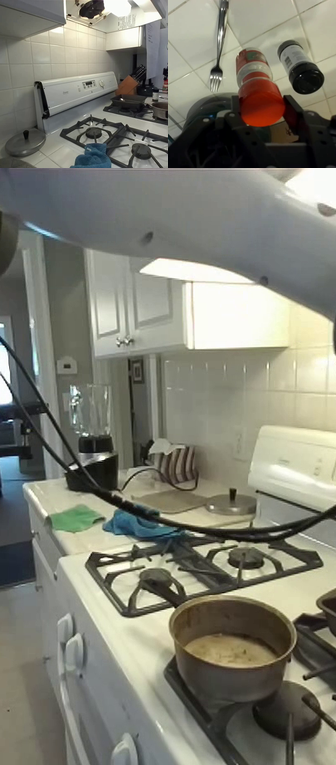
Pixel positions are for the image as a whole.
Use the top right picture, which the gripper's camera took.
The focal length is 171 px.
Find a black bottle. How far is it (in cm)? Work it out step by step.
Location: (300, 66)
Edges: (288, 75), (310, 59)
Apparent size = sqrt((310 - 288)**2 + (75 - 59)**2) = 27 px
Actual size ~ 4.0 cm
Distance = focal length * actual size / apparent size = 171 * 4.0 / 27 = 25.3 cm
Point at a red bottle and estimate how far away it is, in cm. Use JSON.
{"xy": [255, 69], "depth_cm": 18.6}
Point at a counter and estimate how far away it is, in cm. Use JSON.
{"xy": [186, 27], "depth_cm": 29.9}
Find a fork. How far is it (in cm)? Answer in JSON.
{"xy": [220, 39], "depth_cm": 30.4}
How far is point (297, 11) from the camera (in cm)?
28.4
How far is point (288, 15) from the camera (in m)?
0.288
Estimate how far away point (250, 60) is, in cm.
20.4
